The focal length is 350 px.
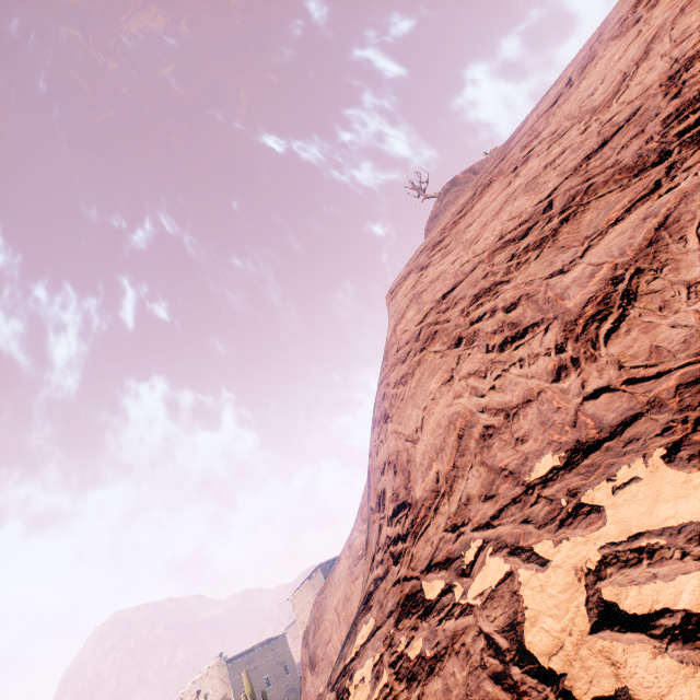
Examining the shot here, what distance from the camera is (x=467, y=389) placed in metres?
4.61

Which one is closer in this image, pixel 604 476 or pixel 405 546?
pixel 604 476

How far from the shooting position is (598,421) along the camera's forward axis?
2.68 m

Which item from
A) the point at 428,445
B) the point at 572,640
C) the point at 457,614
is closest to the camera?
the point at 572,640

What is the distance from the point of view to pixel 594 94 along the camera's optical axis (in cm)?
664

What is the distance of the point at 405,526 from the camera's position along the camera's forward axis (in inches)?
187

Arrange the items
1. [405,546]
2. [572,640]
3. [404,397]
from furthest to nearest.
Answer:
[404,397]
[405,546]
[572,640]

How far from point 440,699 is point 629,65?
9.11m

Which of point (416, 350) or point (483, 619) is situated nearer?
point (483, 619)

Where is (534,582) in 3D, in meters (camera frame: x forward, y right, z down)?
(2.07, 1.09, 1.38)

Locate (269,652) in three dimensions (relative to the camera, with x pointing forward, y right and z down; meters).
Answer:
(58.25, -13.38, 50.33)

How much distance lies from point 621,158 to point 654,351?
3.46m

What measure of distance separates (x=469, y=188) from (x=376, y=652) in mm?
11861

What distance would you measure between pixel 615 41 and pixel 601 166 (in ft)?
15.2

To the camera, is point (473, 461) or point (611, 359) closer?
point (611, 359)

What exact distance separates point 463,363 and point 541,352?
129cm

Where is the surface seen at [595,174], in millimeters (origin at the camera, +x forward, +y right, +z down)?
(4930, 3458, -2473)

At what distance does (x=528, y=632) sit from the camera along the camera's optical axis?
1.82 metres

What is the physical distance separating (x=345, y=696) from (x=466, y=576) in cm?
191

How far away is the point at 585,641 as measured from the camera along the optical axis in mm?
1542

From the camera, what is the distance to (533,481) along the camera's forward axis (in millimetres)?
2865

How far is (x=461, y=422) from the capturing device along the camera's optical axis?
4.46 m

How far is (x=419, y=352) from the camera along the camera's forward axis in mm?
6555
